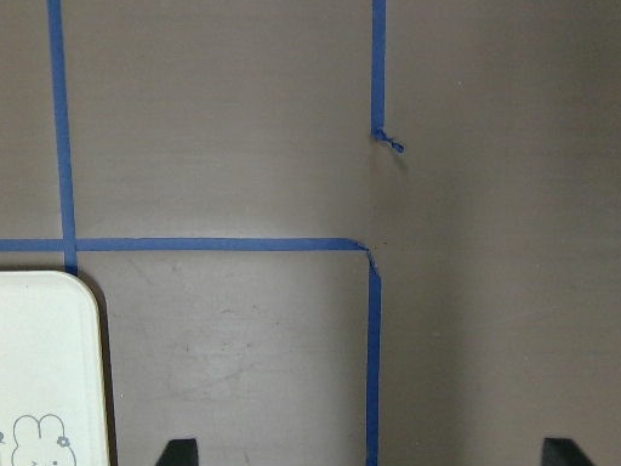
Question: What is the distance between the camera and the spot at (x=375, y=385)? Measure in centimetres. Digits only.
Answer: 45.7

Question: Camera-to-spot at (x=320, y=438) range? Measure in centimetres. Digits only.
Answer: 46.4

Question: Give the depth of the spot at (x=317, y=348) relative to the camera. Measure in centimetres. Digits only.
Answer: 45.5

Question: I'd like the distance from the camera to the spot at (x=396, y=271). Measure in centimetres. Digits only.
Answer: 44.6

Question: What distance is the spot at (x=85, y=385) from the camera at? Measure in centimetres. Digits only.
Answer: 45.9

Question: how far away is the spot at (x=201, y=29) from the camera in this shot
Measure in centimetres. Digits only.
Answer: 42.7

